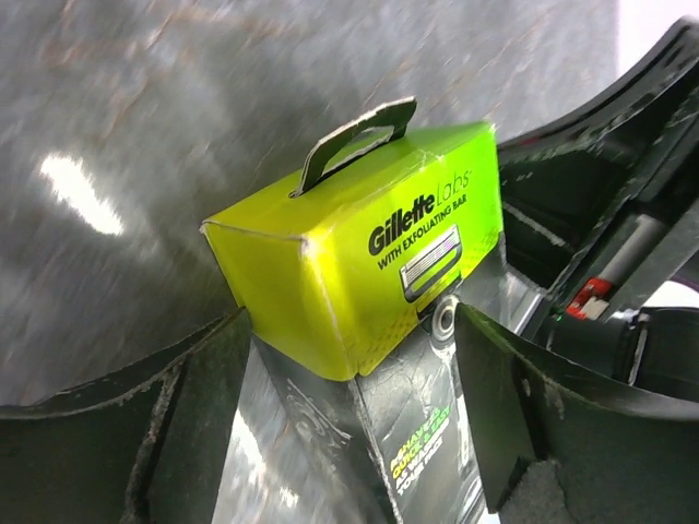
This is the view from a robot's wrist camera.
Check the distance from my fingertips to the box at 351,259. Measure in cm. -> 4 centimetres
